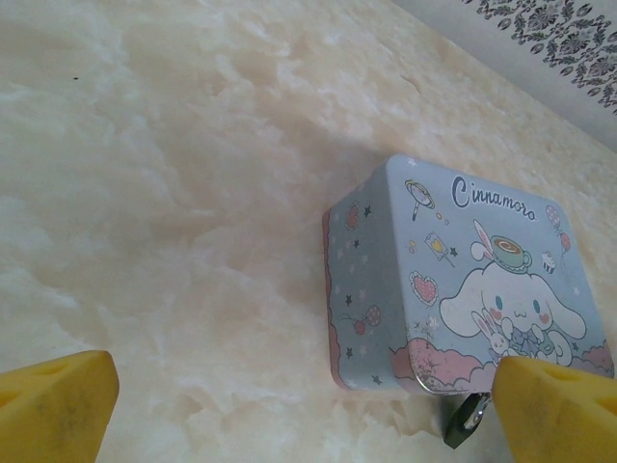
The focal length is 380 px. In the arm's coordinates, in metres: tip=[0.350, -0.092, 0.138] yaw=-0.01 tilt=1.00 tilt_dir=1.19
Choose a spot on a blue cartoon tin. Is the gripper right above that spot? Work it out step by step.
Blue cartoon tin: at (463, 281)
Where the gripper would land: (184, 393)
Offset right in the image ~ 0.124 m
Offset up in the image ~ 0.058 m
Image right, in the arm's axes = (cos(yaw), sin(yaw)) = (cos(-0.01), sin(-0.01)) = (1.000, -0.010)
Image up, in the arm's axes = (-sin(yaw), cos(yaw)) = (0.010, 1.000)
Move = offset right * image right + offset up * image up = 0.124 * (1.000, -0.010) + 0.058 * (0.010, 1.000) = (0.125, 0.057) m
New position = tip + move = (0.350, -0.092) + (0.125, 0.057) = (0.475, -0.035) m
Distance to move = sqrt(0.125**2 + 0.057**2) = 0.137 m
Lined up (within 0.02 m)? 0.137 >= 0.02, so no
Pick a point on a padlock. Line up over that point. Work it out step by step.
Padlock: at (463, 424)
Where the gripper would land: (184, 393)
Offset right in the image ~ 0.162 m
Offset up in the image ~ -0.013 m
Image right, in the arm's axes = (cos(yaw), sin(yaw)) = (cos(-0.01), sin(-0.01)) = (1.000, -0.010)
Image up, in the arm's axes = (-sin(yaw), cos(yaw)) = (0.010, 1.000)
Move = offset right * image right + offset up * image up = 0.162 * (1.000, -0.010) + (-0.013) * (0.010, 1.000) = (0.162, -0.015) m
New position = tip + move = (0.350, -0.092) + (0.162, -0.015) = (0.512, -0.107) m
Distance to move = sqrt(0.162**2 + (-0.015)**2) = 0.163 m
Lined up before the move (within 0.02 m)? 0.163 >= 0.02, so no
